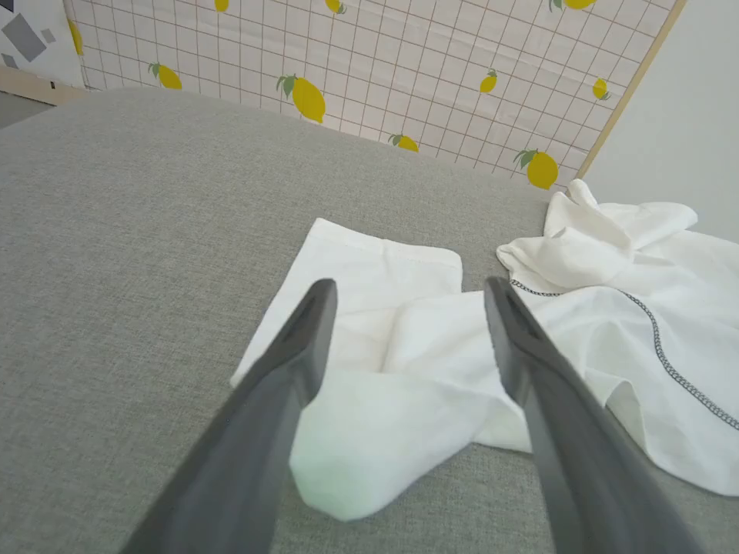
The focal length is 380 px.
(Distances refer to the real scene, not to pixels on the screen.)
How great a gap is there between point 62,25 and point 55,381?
112.1cm

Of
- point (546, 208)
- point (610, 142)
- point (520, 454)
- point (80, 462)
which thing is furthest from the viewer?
point (610, 142)

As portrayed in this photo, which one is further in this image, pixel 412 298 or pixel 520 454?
pixel 412 298

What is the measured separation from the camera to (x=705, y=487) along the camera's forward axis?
0.174 meters

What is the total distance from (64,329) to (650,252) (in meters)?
0.412

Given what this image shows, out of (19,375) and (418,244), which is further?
(418,244)

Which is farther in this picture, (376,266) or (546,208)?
(546,208)

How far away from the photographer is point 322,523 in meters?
0.143

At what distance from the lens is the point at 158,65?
2.952 feet

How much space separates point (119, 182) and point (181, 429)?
19.1 cm

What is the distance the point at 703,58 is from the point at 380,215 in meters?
1.078

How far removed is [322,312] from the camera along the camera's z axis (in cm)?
9.5

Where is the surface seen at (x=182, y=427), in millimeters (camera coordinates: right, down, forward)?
(-76, 62, 159)

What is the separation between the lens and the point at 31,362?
0.546ft

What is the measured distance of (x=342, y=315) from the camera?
0.669 ft

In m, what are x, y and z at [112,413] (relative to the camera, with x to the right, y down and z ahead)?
(-0.104, 0.056, 0.158)

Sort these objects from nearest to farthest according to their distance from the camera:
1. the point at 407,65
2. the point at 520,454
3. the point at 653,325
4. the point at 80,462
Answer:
the point at 80,462
the point at 520,454
the point at 653,325
the point at 407,65

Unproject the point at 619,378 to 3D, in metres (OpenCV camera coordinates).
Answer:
(0.130, 0.053, 0.185)

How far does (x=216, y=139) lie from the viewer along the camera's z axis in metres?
0.335

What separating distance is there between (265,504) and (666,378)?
23.6 centimetres

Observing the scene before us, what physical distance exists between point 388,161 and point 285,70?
2.063ft

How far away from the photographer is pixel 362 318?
0.668 ft

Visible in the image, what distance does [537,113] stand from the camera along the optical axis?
81.4cm
